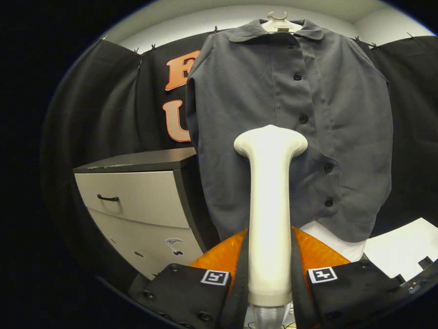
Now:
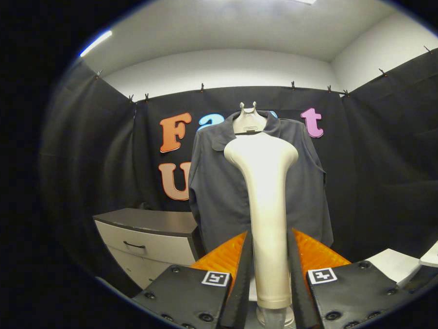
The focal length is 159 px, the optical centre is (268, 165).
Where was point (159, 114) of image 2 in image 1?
[166, 58]
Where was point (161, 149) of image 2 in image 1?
[166, 88]
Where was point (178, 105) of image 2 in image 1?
[189, 45]
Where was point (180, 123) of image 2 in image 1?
[190, 60]
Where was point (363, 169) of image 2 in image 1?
[398, 121]
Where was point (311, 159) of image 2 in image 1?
[370, 64]
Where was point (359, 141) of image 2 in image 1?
[392, 91]
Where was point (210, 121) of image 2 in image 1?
hidden
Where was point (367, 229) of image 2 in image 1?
[397, 191]
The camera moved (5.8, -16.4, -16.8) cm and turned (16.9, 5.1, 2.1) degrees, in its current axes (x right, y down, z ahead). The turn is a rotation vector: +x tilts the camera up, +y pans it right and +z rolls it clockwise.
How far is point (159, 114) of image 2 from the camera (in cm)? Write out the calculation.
In image 1: (166, 58)
Lens distortion: too large to triangulate
Estimated depth ≈ 102.1 cm
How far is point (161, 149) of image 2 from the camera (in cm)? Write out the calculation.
In image 1: (166, 88)
Lens distortion: too large to triangulate
Estimated depth ≈ 99.4 cm
